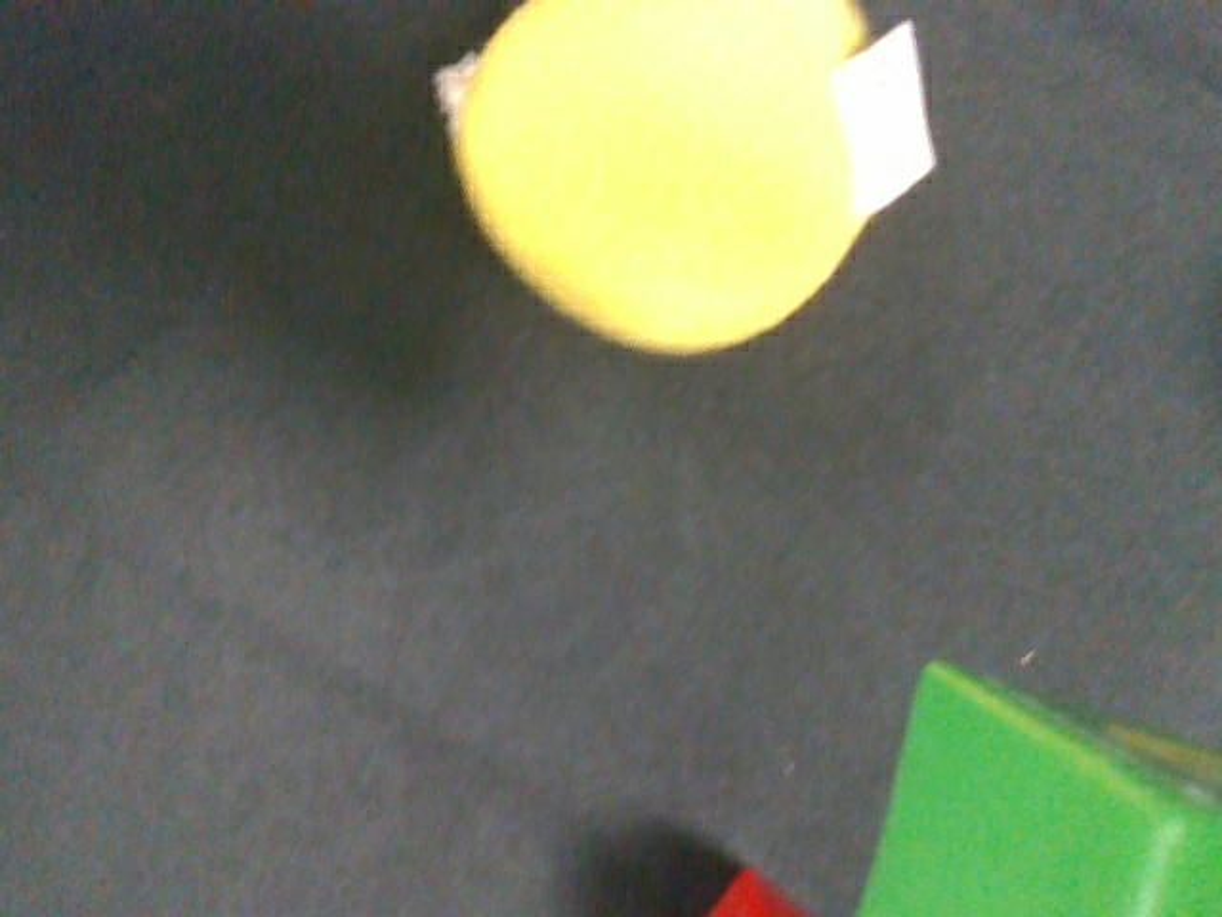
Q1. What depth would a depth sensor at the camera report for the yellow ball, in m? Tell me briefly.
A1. Approximately 0.177 m.

